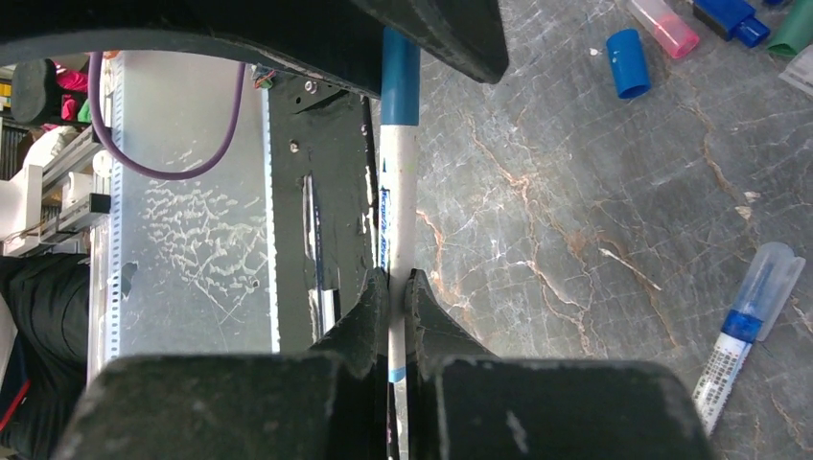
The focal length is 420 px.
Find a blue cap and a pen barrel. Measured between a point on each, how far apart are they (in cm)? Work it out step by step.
Blue cap: at (625, 50), depth ≈ 20.5 cm
Pen barrel: at (715, 383), depth ≈ 17.7 cm
Difference in the image plane ≈ 15.8 cm
Depth difference = 20.5 − 17.7 = 2.8 cm
Straight-line distance = √(difference in the image plane² + depth difference²) = √(15.8² + 2.8²) = 16.0 cm
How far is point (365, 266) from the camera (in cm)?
31.4
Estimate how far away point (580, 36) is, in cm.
23.2
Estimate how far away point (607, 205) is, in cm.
21.8
